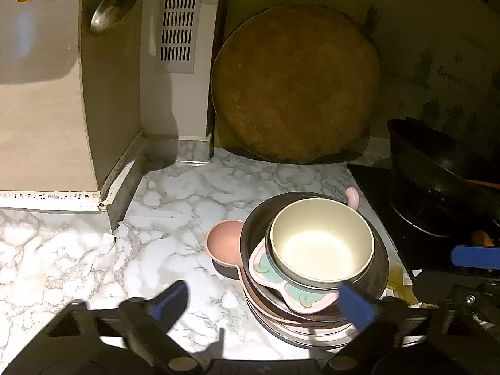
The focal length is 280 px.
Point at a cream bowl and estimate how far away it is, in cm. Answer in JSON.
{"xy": [321, 241], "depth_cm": 32.6}
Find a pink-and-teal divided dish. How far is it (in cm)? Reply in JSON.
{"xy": [292, 288], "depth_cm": 27.0}
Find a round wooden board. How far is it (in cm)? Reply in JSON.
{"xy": [296, 81], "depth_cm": 51.4}
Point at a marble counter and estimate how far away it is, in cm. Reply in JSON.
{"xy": [179, 209], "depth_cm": 47.7}
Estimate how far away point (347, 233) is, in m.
0.314
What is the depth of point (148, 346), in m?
0.066
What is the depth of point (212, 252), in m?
0.346
